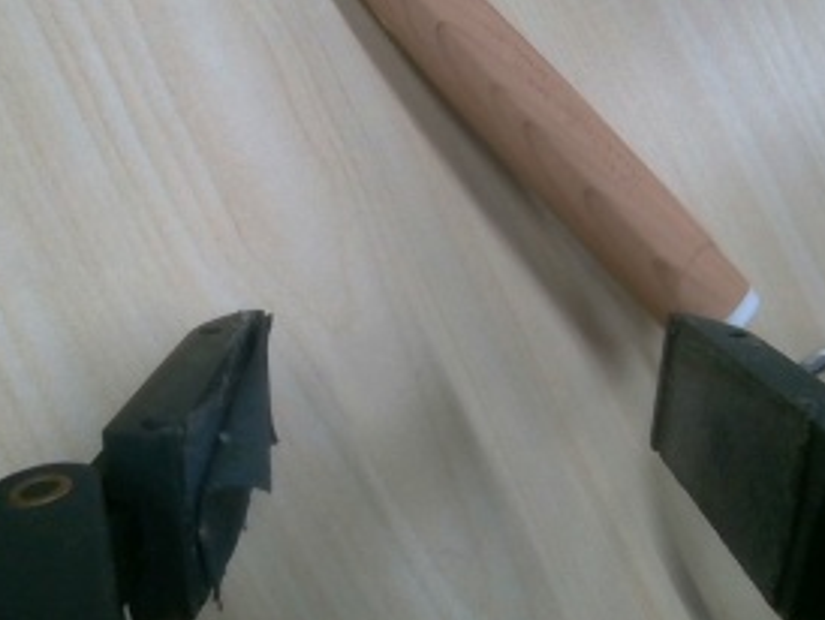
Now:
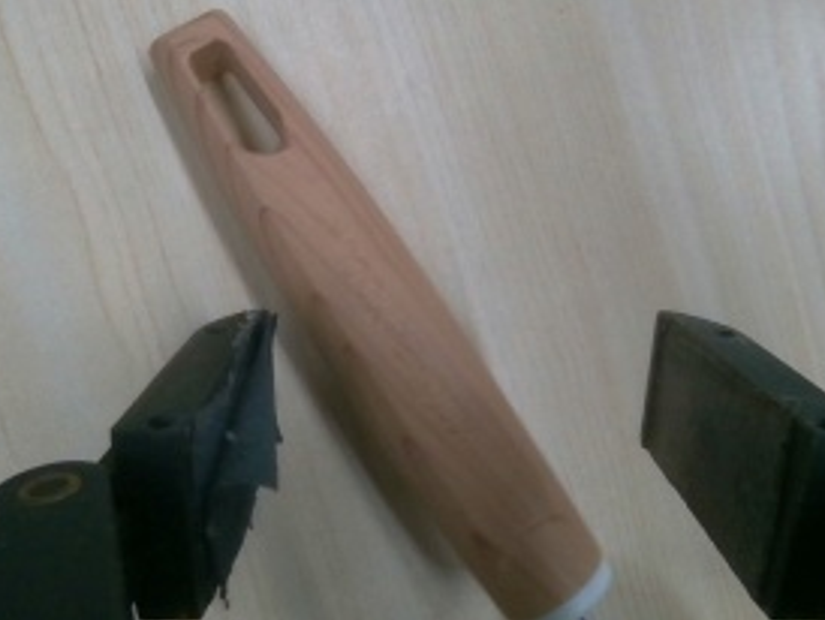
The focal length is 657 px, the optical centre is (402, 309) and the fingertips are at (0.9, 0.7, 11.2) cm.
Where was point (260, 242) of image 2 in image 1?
[434, 56]
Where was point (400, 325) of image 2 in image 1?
[566, 101]
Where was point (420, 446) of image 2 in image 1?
[601, 194]
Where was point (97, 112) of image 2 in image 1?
out of view
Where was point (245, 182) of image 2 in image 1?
[421, 5]
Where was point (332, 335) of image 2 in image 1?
[510, 116]
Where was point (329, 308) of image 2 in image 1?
[507, 93]
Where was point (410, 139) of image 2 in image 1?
out of view
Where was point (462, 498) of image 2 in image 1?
[642, 233]
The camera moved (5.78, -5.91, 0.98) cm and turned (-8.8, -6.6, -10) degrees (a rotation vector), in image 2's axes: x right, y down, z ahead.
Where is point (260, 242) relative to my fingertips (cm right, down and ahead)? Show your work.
Match in image 1: (434, 56)
Lens distortion: small
Without the rotation = (434, 56) rotated by (8.8, 6.6, 10) degrees = (573, -56)
Parallax in x = 573 - 260 = 313 px
Pixels from centre = 573 - 402 = 171 px
Depth = (focal length * move right - pixels from centre * move ahead) / parallax = (657 * 5.78 - 171 * 0.98) / 313 = (3797.46 - 167.58) / 313 = 3629.88 / 313 = 11.6 cm
Right of the camera = (x - centre x) * depth / focal length = (260 - 402) * 11.6 / 657 = -2.5 cm
Down from the camera = (y - centre y) * depth / focal length = (242 - 309) * 11.6 / 657 = -1.2 cm
Offset = (right, down, depth) - fingertips = (-2.5, -1.2, 11.6) - (0.9, 0.7, 11.2) = (-3.4, -1.9, 0.4) cm
Between the fingers? maybe
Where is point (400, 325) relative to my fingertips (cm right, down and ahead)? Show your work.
Match in image 1: (566, 101)
Lens distortion: small
Without the rotation = (566, 101) rotated by (8.8, 6.6, 10) degrees = (709, 15)
Parallax in y = 15 - 325 = -310 px
Pixels from centre = 15 - 309 = -294 px
Depth = (focal length * move down - pixels from centre * move ahead) / parallax = (657 * (-5.91) - (-294) * 0.98) / (-310) = (-3882.87 - (-288.12)) / (-310) = -3594.75 / (-310) = 11.6 cm
Right of the camera = (x - centre x) * depth / focal length = (400 - 402) * 11.6 / 657 = 0.0 cm
Down from the camera = (y - centre y) * depth / focal length = (325 - 309) * 11.6 / 657 = 0.3 cm
Offset = (right, down, depth) - fingertips = (0.0, 0.3, 11.6) - (0.9, 0.7, 11.2) = (-0.9, -0.4, 0.4) cm
Between the fingers? yes
